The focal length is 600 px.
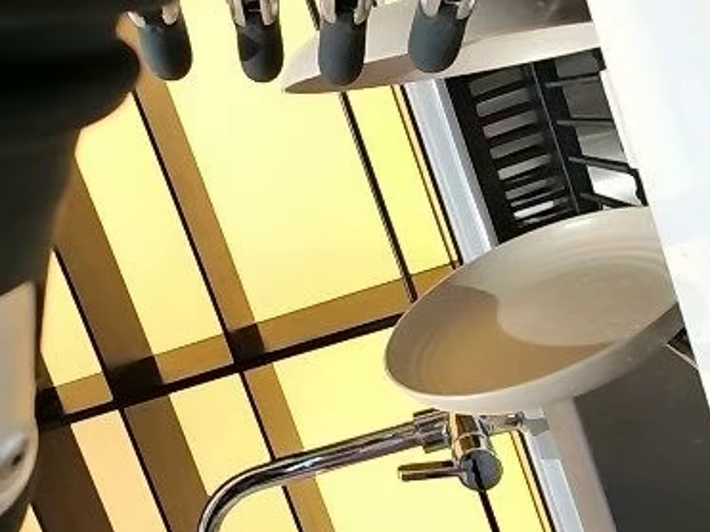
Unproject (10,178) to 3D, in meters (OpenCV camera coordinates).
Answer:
(-0.033, -0.008, 0.054)

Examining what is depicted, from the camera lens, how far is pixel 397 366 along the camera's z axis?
0.371 meters

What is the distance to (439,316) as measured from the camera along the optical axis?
39.1 centimetres

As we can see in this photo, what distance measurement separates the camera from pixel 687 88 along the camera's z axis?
0.136m

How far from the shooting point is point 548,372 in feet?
1.073

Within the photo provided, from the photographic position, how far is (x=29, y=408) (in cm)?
7.7

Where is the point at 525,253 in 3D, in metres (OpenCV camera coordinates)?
(0.102, -0.009, 0.393)

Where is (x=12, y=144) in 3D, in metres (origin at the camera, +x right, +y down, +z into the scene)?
(-0.032, -0.011, 0.052)

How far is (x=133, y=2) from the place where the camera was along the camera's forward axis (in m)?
0.056

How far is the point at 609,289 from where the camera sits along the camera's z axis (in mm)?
349

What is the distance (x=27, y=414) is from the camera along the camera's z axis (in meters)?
0.077

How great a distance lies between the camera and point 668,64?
140 mm
